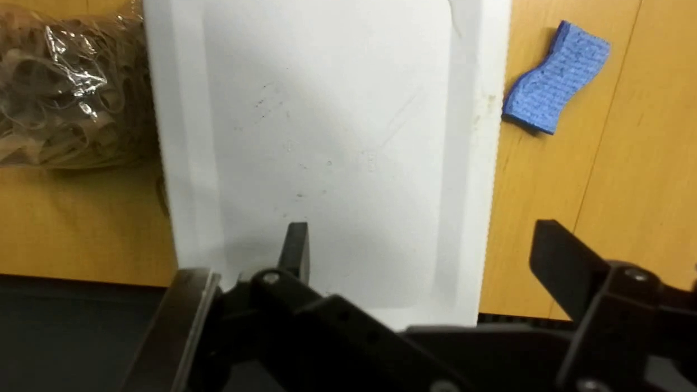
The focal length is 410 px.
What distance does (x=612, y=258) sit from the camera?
536 millimetres

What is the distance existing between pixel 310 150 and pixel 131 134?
0.18 m

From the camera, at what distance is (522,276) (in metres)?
0.54

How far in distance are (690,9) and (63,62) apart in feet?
2.01

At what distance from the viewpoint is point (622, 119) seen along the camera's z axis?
48.2 centimetres

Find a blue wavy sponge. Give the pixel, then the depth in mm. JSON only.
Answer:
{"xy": [557, 75], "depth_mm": 457}

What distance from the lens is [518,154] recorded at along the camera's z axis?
49.3 cm

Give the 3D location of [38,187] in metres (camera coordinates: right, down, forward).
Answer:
(-0.371, -0.011, 0.493)

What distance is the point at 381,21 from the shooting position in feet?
0.99

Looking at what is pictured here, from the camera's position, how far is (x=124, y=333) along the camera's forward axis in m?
0.55

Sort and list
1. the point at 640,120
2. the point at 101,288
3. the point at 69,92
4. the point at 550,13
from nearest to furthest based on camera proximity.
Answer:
the point at 69,92 → the point at 550,13 → the point at 640,120 → the point at 101,288

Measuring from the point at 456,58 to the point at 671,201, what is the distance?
39.6 cm

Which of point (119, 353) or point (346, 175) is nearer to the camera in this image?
point (346, 175)

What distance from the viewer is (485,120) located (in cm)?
32.4

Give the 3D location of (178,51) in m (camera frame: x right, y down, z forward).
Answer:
(-0.125, -0.106, 0.303)

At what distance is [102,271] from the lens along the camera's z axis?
1.727 feet

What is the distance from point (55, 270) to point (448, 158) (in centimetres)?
50.7

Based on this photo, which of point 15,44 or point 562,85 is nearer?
point 15,44
